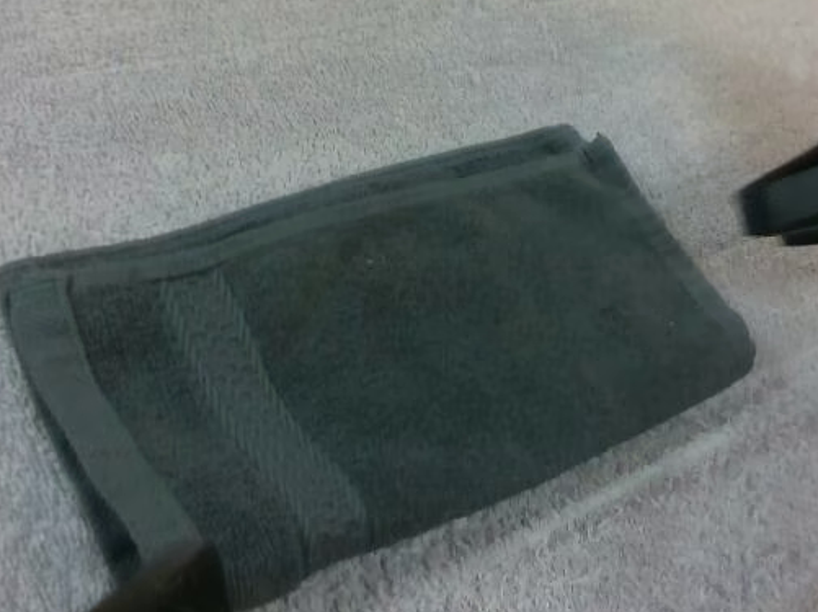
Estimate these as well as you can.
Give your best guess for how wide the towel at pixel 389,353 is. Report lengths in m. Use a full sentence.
To fit around the towel at pixel 389,353, the fingers should spread 0.148 meters.
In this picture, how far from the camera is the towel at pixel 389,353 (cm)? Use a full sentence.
Measured from the camera, the towel at pixel 389,353 is 38.5 centimeters away.
